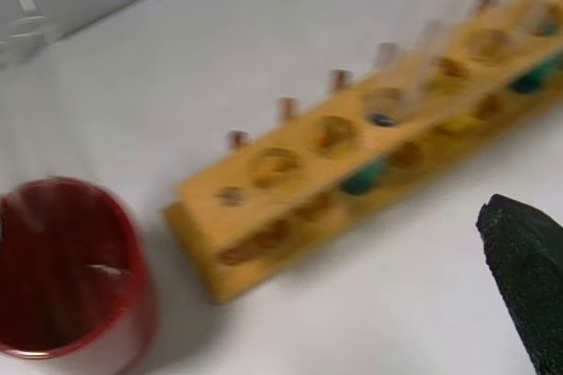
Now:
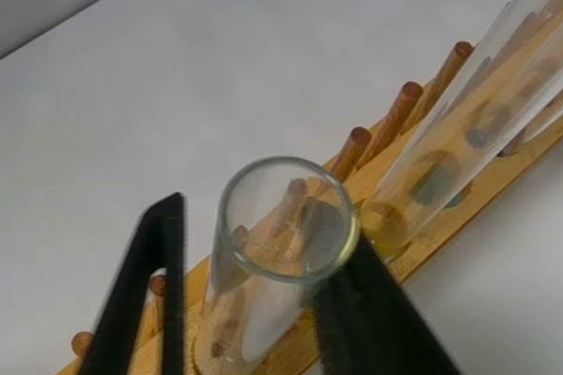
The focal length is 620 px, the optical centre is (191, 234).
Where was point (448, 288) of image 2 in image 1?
[549, 139]
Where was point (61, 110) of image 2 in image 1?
out of view
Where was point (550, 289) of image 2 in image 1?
out of view
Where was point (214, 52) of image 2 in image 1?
out of view
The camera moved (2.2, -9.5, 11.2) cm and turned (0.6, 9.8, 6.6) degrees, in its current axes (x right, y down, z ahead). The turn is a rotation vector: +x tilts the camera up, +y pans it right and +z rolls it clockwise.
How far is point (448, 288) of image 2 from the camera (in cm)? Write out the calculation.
In image 1: (549, 139)
Lens distortion: small
Without the rotation = (549, 139) rotated by (-0.6, -9.8, -6.6) degrees = (407, 121)
Disparity in y = 121 − 288 = -167 px
Pixels from centre = 121 − 234 = -113 px
Depth = (focal length × move down − pixels from centre × move ahead) / disparity = (620 × (-9.5) − (-113) × 11.2) / (-167) = (-5890 − (-1265.6)) / (-167) = -4624.4 / (-167) = 27.7 cm
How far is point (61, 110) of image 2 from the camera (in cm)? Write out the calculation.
In image 1: out of view, so can't triangulate
Depth by eye ≈ 31.1 cm
